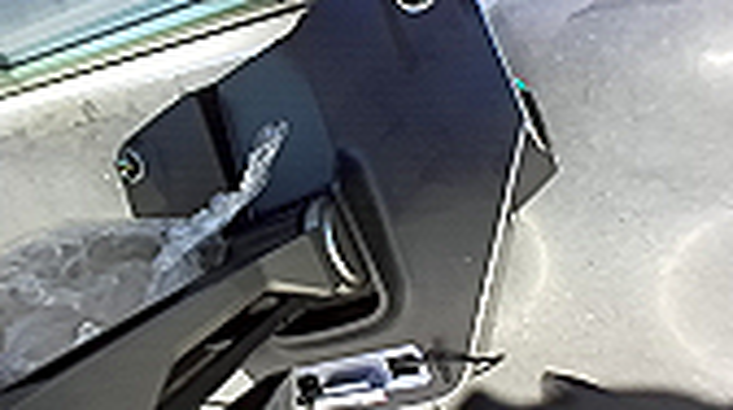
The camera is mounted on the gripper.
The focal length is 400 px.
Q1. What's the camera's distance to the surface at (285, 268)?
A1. The camera is 39.5 centimetres from the surface at (285, 268).

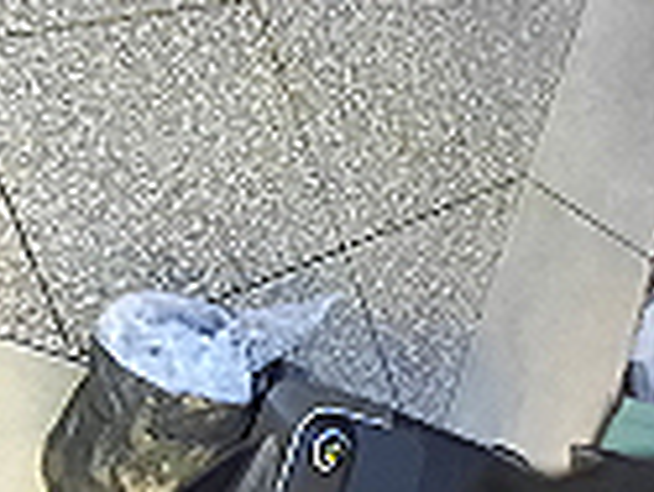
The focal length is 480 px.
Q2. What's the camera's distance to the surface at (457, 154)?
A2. The camera is 116.2 centimetres from the surface at (457, 154).

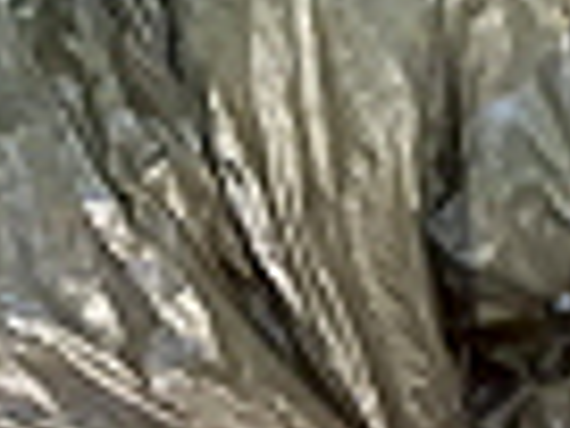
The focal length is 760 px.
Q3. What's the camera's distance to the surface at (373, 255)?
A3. The camera is 13.3 centimetres from the surface at (373, 255).

